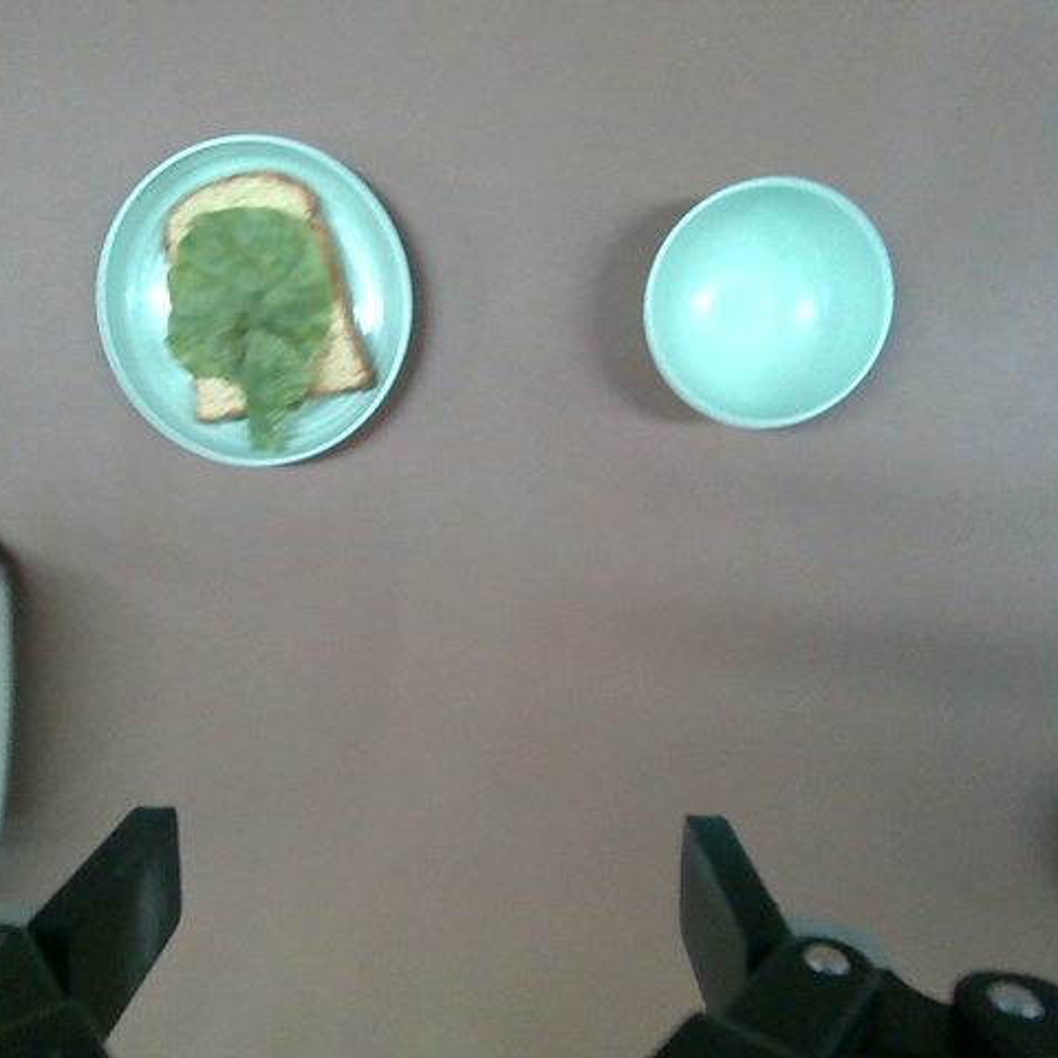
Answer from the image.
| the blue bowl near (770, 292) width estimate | 0.135 meters. |
